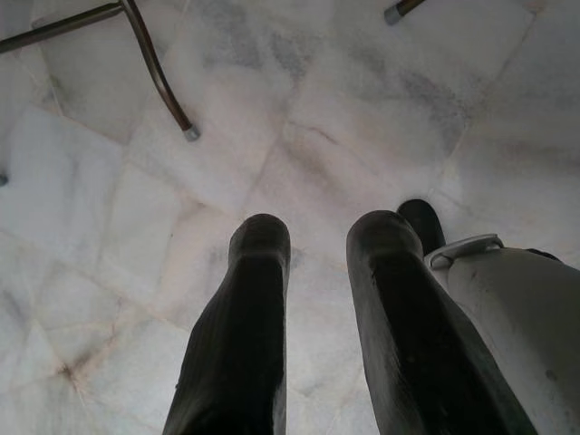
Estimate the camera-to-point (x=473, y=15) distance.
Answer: about 22.4 inches
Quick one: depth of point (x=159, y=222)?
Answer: about 27.1 inches
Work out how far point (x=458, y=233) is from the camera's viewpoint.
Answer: about 22.9 inches
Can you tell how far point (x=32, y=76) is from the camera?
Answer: about 29.6 inches
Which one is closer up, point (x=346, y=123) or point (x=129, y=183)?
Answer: point (x=346, y=123)
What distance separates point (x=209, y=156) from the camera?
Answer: about 25.9 inches
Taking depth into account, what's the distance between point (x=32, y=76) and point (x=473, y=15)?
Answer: about 33.0 inches
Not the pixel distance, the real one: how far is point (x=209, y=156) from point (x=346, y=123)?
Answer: about 9.7 inches
